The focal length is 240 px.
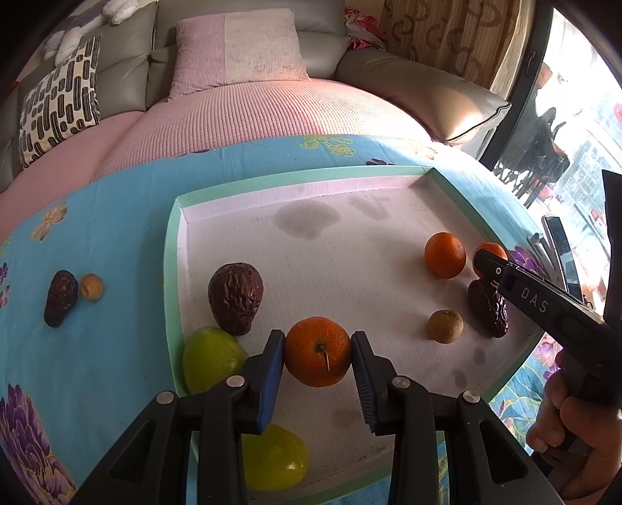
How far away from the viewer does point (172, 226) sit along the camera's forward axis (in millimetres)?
157

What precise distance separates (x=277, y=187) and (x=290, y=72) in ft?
1.879

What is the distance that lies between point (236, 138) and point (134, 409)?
0.368 meters

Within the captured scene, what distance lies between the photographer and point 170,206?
0.672 feet

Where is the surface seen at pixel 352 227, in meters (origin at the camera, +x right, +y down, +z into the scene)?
(0.033, -0.042, 0.212)

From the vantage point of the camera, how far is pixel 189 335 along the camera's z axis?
0.442 ft

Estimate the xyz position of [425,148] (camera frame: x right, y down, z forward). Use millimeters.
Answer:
(201, -230, 358)

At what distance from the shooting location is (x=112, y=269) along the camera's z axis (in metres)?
0.158

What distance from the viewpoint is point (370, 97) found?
1.576ft

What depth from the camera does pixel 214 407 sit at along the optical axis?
0.202 feet

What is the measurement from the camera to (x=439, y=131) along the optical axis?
441mm

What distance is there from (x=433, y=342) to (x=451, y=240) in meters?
0.084

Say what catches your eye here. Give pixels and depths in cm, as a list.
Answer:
- orange (317,351): 10.8 cm
- tray (170,256): 14.5 cm

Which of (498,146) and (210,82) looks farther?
(498,146)

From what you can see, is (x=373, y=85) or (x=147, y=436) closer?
(x=147, y=436)

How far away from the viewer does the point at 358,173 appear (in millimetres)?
228

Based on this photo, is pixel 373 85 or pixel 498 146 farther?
pixel 498 146

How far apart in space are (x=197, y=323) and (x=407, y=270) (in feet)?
0.553
